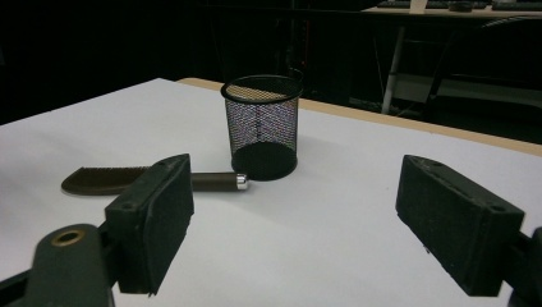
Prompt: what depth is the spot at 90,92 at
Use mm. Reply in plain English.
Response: In this image, the depth of the spot at 90,92 is roughly 1237 mm.

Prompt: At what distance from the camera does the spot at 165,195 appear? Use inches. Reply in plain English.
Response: Along the camera's viewing axis, the spot at 165,195 is 3.0 in out.

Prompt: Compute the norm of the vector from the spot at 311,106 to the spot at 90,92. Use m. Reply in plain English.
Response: A string stretched from the spot at 311,106 to the spot at 90,92 would measure 1.131 m.

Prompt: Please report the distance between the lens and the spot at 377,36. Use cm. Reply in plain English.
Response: The spot at 377,36 appears at a camera distance of 170.2 cm.

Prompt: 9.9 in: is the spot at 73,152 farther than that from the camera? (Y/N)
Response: Y

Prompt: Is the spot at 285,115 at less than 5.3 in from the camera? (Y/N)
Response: N

